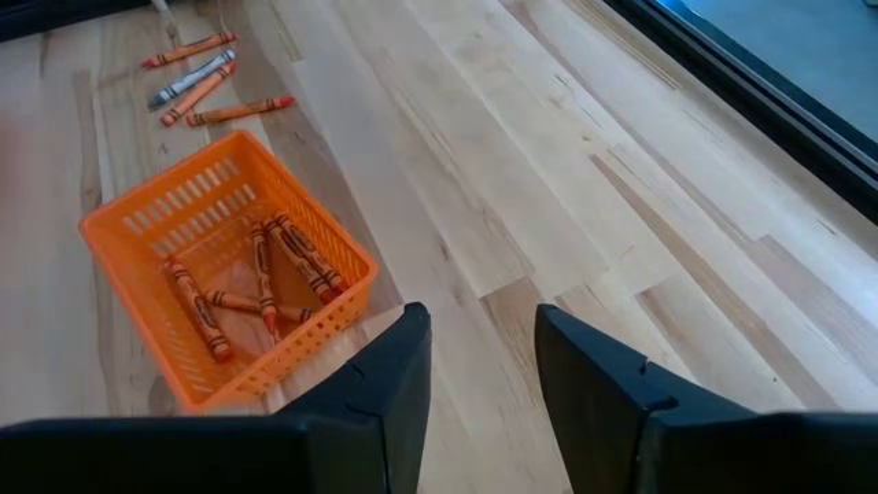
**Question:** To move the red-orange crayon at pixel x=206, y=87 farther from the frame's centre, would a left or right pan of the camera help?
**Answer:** Right

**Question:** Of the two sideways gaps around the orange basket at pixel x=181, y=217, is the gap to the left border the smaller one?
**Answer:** Yes

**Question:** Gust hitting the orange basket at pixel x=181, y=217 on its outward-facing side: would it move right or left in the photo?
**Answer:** Right

